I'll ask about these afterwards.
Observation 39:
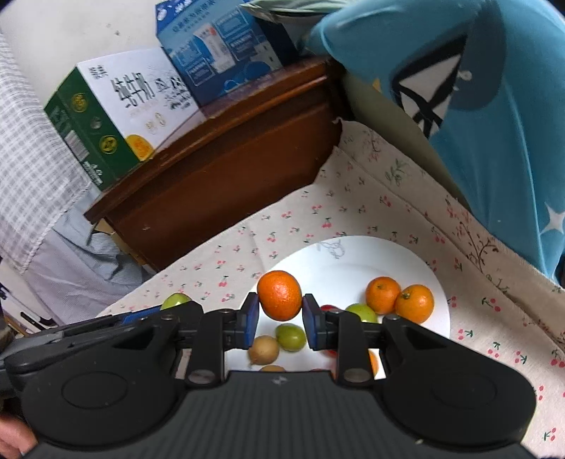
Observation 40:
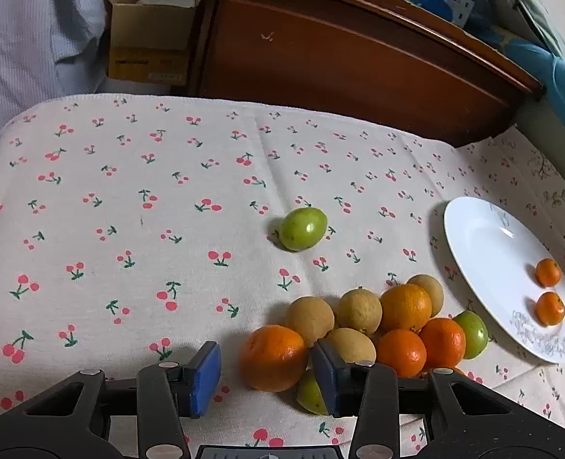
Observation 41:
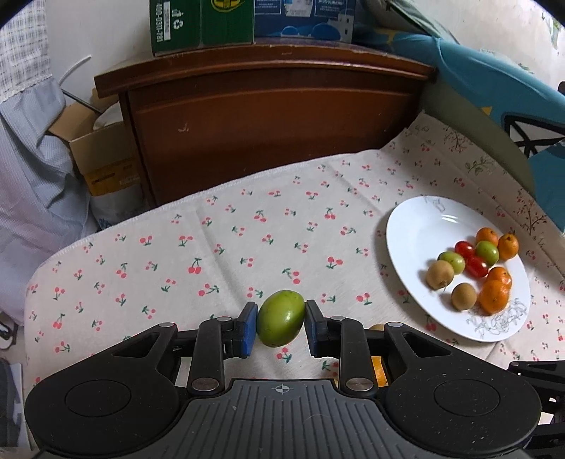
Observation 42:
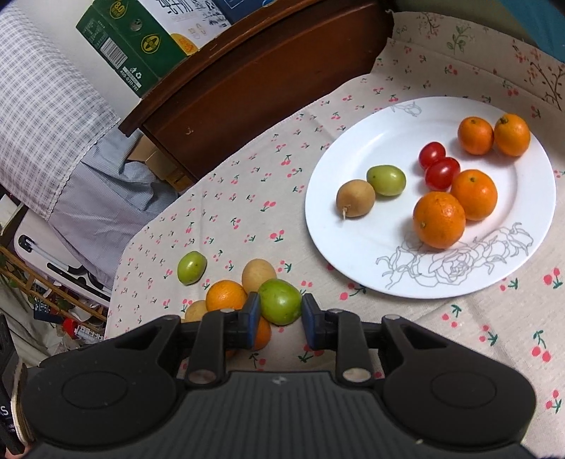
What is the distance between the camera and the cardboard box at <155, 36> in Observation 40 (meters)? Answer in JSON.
{"result_m": 0.453}
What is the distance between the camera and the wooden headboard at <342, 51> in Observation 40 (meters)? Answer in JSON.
{"result_m": 0.386}
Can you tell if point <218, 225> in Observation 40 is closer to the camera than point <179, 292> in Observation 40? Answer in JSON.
{"result": false}
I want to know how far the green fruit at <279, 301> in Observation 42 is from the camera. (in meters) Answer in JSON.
{"result_m": 0.150}
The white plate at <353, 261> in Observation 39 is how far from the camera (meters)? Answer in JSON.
{"result_m": 0.257}
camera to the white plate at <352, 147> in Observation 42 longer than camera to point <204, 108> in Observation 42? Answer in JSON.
{"result": false}
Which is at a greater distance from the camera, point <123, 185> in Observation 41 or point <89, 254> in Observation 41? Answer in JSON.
{"result": "point <123, 185> in Observation 41"}
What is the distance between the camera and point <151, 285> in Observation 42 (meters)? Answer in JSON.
{"result_m": 0.314}
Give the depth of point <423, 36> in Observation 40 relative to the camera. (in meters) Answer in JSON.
{"result_m": 0.369}
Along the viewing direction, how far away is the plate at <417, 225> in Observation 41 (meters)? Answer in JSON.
{"result_m": 0.280}
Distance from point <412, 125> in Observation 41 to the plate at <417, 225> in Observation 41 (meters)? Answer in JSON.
{"result_m": 0.215}
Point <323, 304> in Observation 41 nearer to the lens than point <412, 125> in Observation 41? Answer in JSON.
{"result": true}
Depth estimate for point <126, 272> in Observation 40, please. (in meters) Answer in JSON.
{"result_m": 0.187}
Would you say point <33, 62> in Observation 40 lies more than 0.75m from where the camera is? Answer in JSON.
{"result": false}
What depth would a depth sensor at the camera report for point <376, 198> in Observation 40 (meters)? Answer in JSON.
{"result_m": 0.315}
